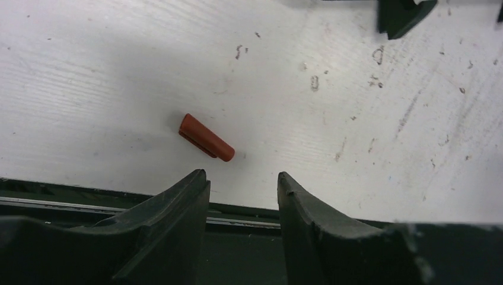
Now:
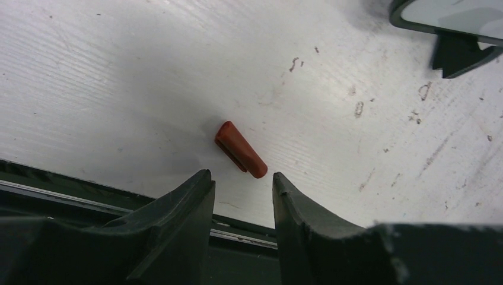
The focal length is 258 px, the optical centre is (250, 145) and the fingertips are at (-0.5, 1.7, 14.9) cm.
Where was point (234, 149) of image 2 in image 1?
[199, 138]
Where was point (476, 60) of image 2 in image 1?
[411, 18]
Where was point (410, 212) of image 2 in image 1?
[395, 175]
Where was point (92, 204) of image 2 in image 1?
[87, 208]
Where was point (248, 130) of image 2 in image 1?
[208, 119]
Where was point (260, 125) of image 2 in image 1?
[220, 113]
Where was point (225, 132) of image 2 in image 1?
[187, 124]
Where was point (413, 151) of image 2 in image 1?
[382, 114]
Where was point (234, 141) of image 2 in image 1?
[197, 131]
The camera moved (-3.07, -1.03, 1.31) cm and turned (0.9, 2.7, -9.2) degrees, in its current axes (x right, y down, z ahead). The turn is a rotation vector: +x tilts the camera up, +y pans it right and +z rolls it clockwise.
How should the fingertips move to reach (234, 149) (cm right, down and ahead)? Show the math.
In image 1: (199, 138)
Lens distortion: small
With the camera's turn undone = (199, 138) rotated by (-0.9, -2.7, 9.2) degrees = (188, 133)
Parallax in x = 188 - 234 = -46 px
Pixels from centre = 188 - 250 = -62 px
Depth = (focal length * move right - pixels from centre * move ahead) / parallax = (258 * (-3.07) - (-62) * 1.31) / (-46) = (-792.06 - (-81.22)) / (-46) = -710.84 / (-46) = 15.5 cm
Right of the camera = (x - centre x) * depth / focal length = (234 - 250) * 15.5 / 258 = -1.0 cm
Down from the camera = (y - centre y) * depth / focal length = (149 - 145) * 15.5 / 258 = 0.2 cm
From the fingertips = (right, down, depth) - fingertips = (-1.0, 0.2, 15.5) - (-0.5, 1.7, 14.9) = (-0.5, -1.5, 0.6) cm
Would closing now pinch that exact spot? maybe
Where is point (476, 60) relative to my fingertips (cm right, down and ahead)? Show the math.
In image 1: (411, 18)
Lens distortion: small
With the camera's turn undone = (411, 18) rotated by (-0.9, -2.7, 9.2) degrees = (411, 52)
Parallax in x = 411 - 476 = -65 px
Pixels from centre = 411 - 250 = 161 px
Depth = (focal length * move right - pixels from centre * move ahead) / parallax = (258 * (-3.07) - 161 * 1.31) / (-65) = (-792.06 - 210.91) / (-65) = -1002.97 / (-65) = 15.4 cm
Right of the camera: about 13.7 cm
Down from the camera: about -5.1 cm
From the fingertips = (right, down, depth) - fingertips = (13.7, -5.1, 15.4) - (-0.5, 1.7, 14.9) = (14.2, -6.8, 0.5) cm
Would closing now pinch that exact spot? no
